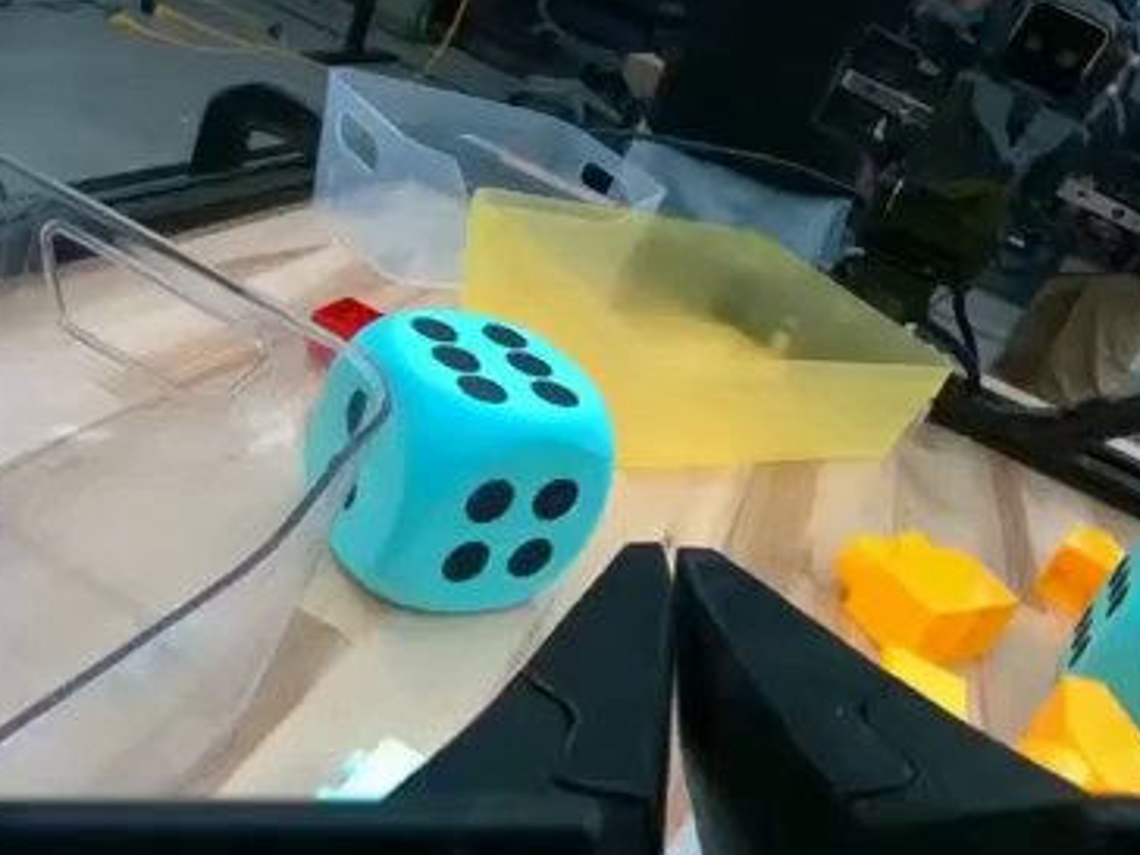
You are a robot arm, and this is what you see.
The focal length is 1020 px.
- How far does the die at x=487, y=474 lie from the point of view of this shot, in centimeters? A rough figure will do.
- 32 centimeters.
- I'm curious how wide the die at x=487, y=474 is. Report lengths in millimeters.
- 81 millimeters.
